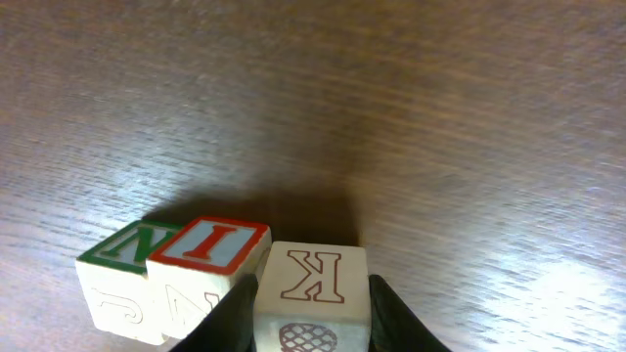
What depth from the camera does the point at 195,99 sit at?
105mm

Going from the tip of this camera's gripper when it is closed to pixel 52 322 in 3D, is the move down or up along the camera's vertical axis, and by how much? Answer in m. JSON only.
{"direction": "down", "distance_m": 0.048}

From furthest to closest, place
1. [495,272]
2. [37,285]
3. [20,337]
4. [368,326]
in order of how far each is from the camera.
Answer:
[20,337] > [37,285] > [495,272] > [368,326]

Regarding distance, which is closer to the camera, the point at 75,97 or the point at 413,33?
the point at 413,33

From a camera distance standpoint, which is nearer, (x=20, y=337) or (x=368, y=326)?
(x=368, y=326)

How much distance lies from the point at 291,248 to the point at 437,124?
0.191 feet

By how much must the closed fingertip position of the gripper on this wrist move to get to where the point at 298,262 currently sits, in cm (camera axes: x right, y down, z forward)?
(-0.3, -0.8, 0.2)

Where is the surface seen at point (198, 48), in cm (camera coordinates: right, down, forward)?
(-3.5, -4.0, 9.9)

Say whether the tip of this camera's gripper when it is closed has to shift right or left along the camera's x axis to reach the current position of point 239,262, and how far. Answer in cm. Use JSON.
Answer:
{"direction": "left", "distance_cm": 2.0}

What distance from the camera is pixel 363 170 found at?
99 mm

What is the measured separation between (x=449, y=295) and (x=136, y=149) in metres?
0.124

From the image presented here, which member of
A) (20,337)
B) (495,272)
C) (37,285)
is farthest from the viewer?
(20,337)

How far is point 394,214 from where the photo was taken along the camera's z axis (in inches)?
3.98

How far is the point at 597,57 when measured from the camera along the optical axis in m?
0.074

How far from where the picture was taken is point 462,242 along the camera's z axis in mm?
98

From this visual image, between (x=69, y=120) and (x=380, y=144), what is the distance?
11.9 centimetres

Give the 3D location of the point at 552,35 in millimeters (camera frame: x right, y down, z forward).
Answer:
(58, -33, 75)

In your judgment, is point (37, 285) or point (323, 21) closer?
point (323, 21)

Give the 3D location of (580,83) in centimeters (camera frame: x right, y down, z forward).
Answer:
(6.6, -2.2, 7.7)

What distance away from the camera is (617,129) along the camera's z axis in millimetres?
78

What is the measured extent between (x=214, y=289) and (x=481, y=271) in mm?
82

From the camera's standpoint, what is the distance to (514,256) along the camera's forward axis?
9.6cm

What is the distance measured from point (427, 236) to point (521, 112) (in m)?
0.044

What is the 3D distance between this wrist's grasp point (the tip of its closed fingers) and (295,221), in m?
0.026

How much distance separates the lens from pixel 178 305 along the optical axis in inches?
3.75

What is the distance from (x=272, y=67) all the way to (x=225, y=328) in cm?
7.1

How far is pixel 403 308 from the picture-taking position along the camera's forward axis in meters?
0.071
